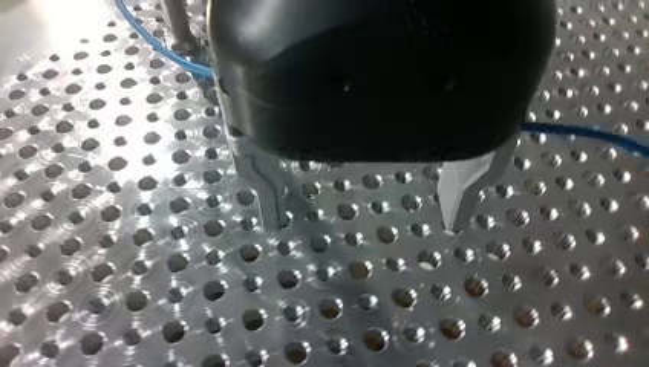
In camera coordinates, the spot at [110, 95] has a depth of 0.243 meters.
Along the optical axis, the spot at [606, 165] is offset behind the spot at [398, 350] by 0.052 meters.
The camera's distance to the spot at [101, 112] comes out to 0.235 meters.
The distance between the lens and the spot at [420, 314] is 0.173 meters.
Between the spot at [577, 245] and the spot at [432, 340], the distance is 0.076 meters.
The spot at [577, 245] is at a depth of 0.191 meters.
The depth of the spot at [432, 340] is 0.167 meters.
